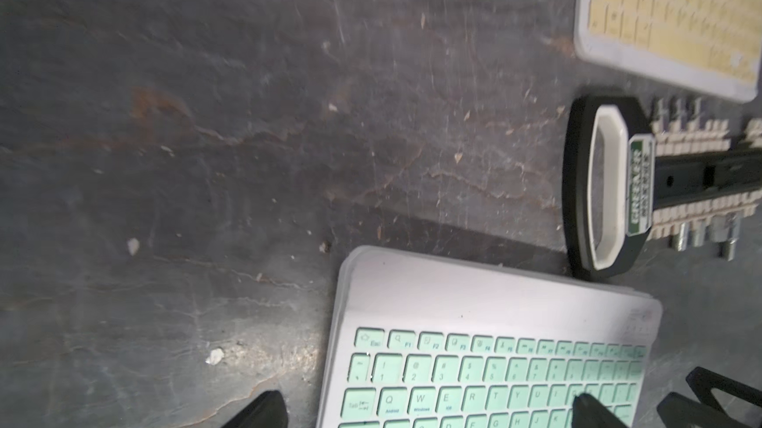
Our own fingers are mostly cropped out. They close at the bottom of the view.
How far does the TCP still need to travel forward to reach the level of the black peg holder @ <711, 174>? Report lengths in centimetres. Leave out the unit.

20.9

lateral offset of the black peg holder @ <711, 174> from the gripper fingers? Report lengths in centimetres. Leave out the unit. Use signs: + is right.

+26.7

